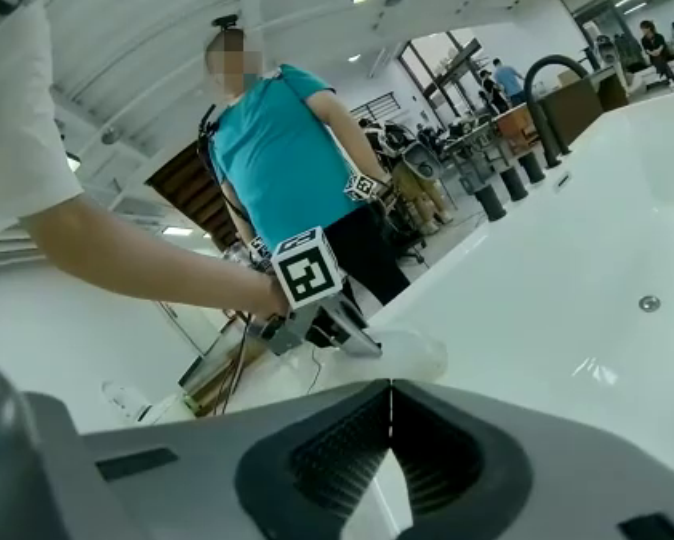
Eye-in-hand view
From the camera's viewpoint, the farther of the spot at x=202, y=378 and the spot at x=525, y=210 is the spot at x=202, y=378.
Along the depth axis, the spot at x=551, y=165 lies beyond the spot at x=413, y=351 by 13.0 cm.
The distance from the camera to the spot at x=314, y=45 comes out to 232.6 cm.
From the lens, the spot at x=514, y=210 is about 44.0 cm away.
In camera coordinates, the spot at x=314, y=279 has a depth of 29.1 cm.
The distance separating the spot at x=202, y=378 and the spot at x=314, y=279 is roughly 338.8 cm.
